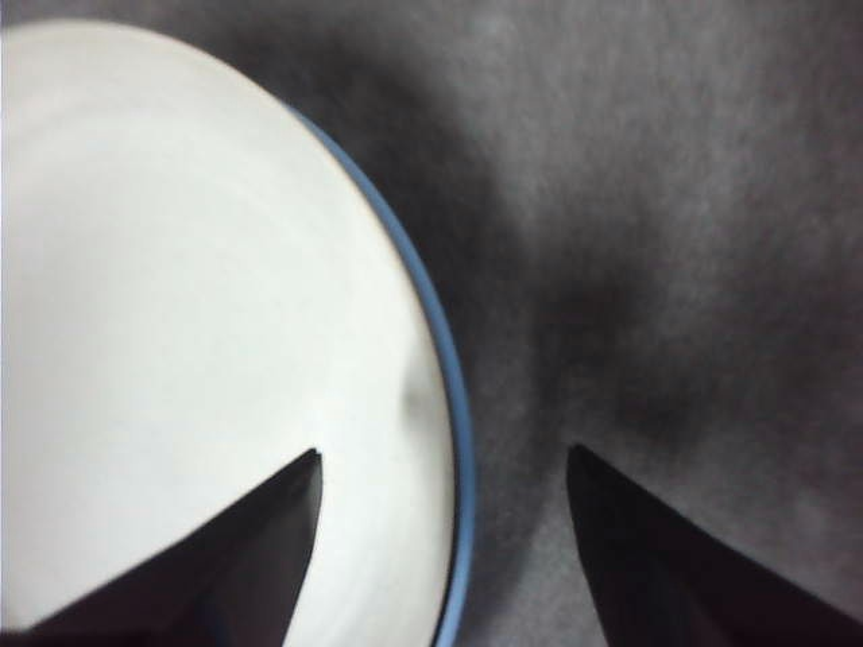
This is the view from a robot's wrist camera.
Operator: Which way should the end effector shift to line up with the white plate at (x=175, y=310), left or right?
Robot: left
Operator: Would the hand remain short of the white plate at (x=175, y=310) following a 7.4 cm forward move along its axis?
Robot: nope
